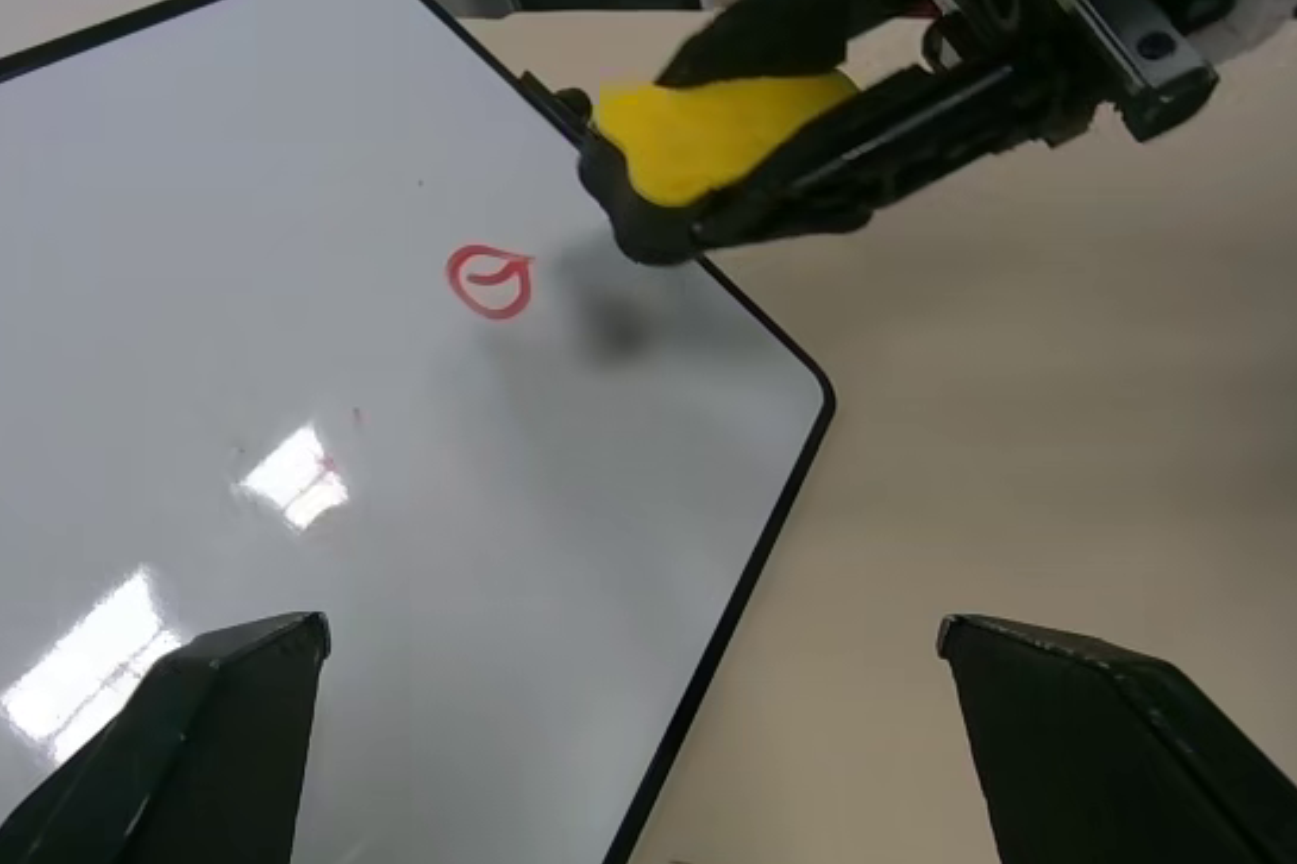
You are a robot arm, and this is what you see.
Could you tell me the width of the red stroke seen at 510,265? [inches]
About 1 inch.
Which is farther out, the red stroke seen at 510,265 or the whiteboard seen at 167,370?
The red stroke is more distant.
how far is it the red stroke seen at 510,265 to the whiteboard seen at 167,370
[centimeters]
Around 10 centimeters, point to point.
